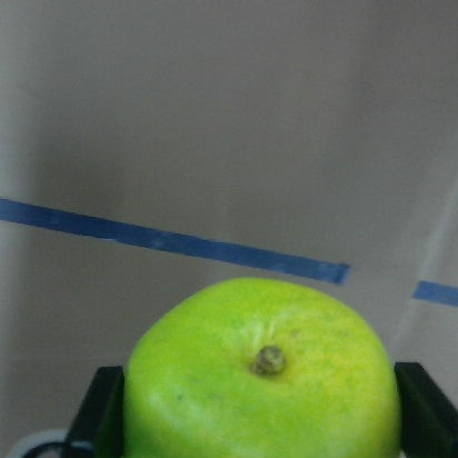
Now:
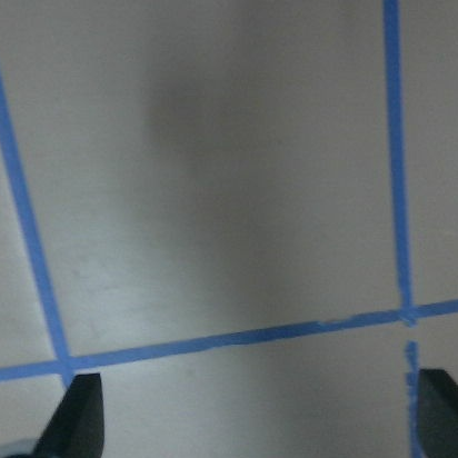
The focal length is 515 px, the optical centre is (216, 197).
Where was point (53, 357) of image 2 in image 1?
out of view
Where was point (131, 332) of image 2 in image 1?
out of view
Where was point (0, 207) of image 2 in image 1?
out of view
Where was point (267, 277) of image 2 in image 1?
out of view
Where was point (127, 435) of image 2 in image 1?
out of view
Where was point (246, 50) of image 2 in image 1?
out of view
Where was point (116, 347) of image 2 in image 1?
out of view
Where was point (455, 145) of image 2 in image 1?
out of view
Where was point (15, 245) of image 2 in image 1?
out of view
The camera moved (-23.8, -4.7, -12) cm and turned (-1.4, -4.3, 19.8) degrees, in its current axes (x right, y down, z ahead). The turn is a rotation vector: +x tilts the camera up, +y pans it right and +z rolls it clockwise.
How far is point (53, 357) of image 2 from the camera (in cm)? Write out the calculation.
Same point in image 1: out of view, so can't triangulate
Estimated depth ~ 34.1 cm
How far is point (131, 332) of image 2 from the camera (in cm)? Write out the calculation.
Same point in image 1: out of view, so can't triangulate
Estimated depth ~ 34.2 cm
